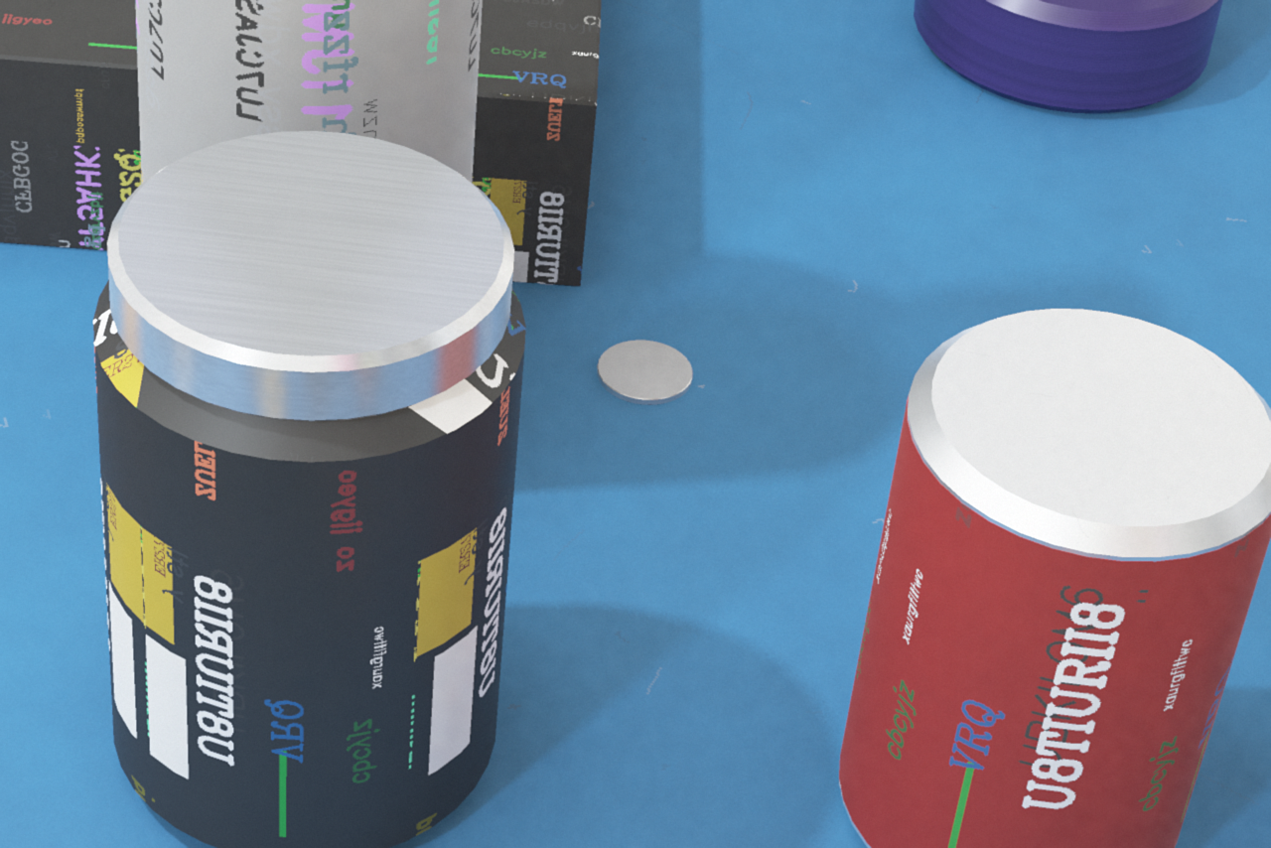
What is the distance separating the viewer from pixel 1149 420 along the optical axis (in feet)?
1.745

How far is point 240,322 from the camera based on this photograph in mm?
494

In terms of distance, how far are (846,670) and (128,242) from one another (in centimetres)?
20.6

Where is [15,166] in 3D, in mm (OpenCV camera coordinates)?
(-159, -66, 711)

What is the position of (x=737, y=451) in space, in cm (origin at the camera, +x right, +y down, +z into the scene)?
(2.5, 0.7, 68.7)

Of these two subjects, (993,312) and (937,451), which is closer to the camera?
(937,451)

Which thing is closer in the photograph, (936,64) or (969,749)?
(969,749)

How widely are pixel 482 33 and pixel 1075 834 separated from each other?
10.91 inches

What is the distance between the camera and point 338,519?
507mm

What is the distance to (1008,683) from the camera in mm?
531

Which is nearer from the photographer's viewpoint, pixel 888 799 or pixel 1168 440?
pixel 1168 440

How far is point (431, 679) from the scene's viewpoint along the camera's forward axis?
54.6 centimetres

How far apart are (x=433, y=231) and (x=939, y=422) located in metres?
0.102

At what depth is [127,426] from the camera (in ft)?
1.675

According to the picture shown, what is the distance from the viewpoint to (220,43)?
581 mm

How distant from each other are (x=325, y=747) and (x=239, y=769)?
0.019m

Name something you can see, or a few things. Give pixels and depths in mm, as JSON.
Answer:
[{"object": "jar", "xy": [307, 488], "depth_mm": 501}]

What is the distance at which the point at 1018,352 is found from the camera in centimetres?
54.5
